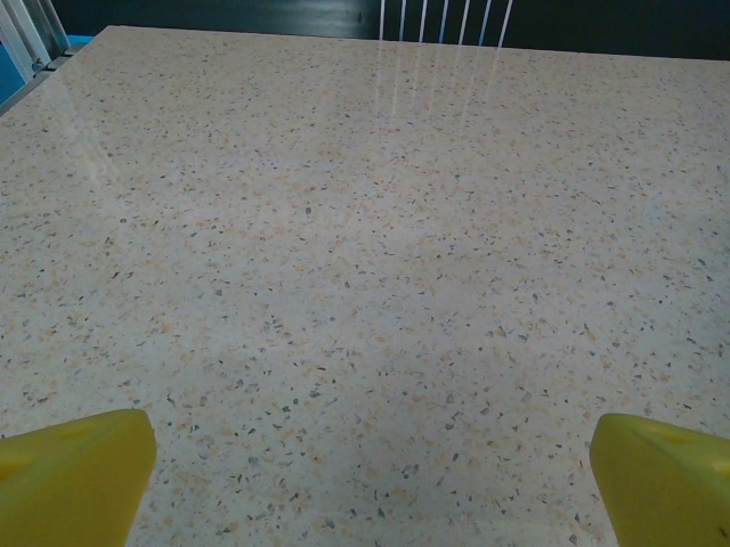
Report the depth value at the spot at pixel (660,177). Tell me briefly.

Its depth is about 281 mm.

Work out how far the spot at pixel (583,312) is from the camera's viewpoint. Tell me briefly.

207 mm, roughly.

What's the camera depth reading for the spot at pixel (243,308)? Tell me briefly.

About 203 mm.

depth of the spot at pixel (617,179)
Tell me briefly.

About 278 mm from the camera.

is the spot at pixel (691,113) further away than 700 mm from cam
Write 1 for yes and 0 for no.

0

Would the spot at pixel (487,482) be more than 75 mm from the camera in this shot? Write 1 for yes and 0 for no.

1

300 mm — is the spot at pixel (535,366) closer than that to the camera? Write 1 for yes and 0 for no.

1

